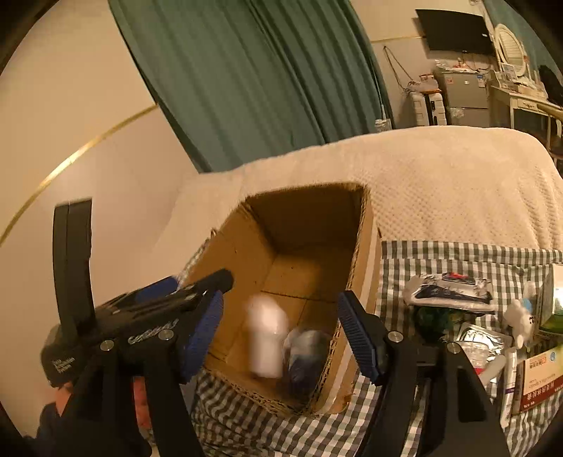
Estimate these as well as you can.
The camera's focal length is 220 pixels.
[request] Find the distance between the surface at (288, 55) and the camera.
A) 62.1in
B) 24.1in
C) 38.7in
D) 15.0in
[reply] A)
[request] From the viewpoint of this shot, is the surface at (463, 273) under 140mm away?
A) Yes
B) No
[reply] B)
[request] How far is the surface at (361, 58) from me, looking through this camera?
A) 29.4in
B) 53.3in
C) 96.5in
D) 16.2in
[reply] B)
